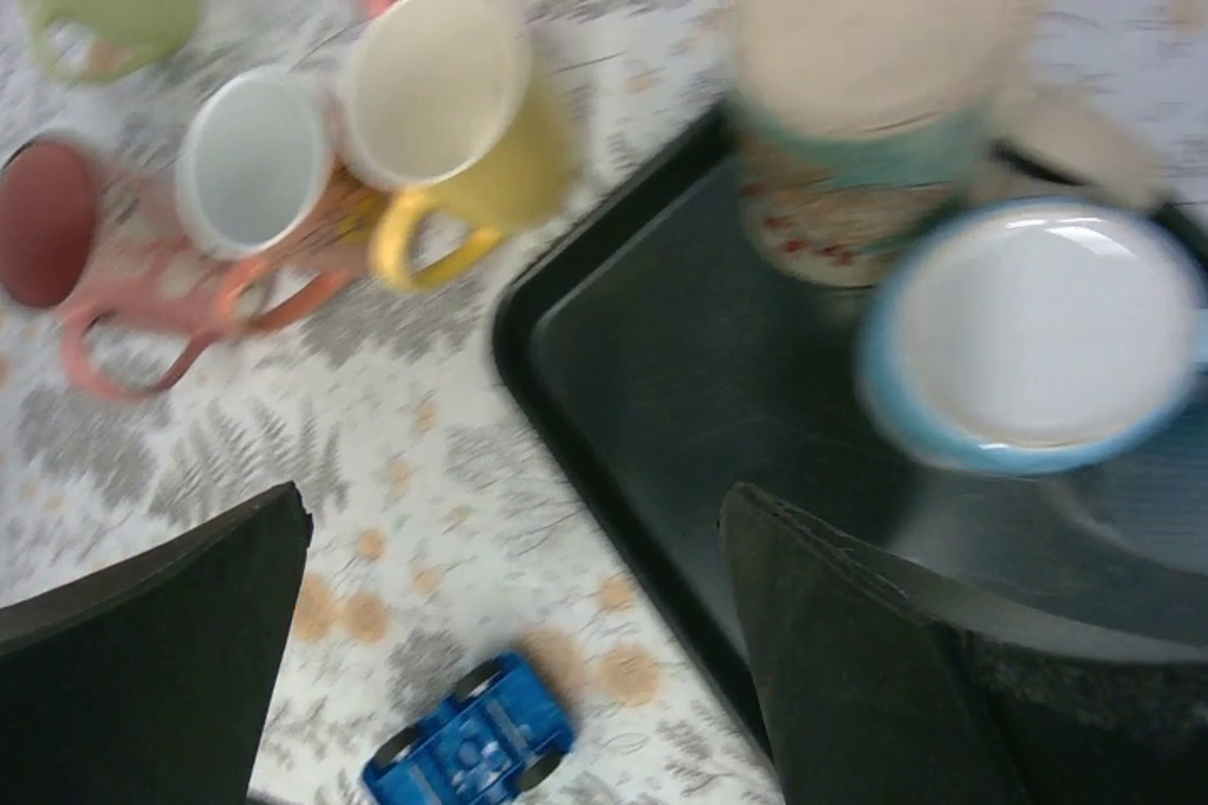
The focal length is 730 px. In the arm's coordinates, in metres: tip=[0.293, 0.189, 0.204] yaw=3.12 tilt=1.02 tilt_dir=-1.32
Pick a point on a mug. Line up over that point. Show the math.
Mug: at (1039, 336)
Going straight down, the gripper lands at: (694, 483)
Gap right in the image ≈ 0.116 m
Gap up in the image ≈ 0.044 m
Image right, in the arm's axes = (cos(yaw), sin(yaw)) = (cos(3.12), sin(3.12)) = (-1.000, 0.022)
Image up, in the arm's axes = (-sin(yaw), cos(yaw)) = (-0.022, -1.000)
Move = gap right × image right + gap up × image up = 0.116 × (-1.000, 0.022) + 0.044 × (-0.022, -1.000) = (-0.117, -0.041) m
Goal = tip + move = (0.293, 0.189) + (-0.117, -0.041) = (0.176, 0.148) m
Distance to move = √((-0.117)² + (-0.041)²) = 0.124 m
Lined up before the move (within 0.02 m)? 0.124 ≥ 0.02, so no
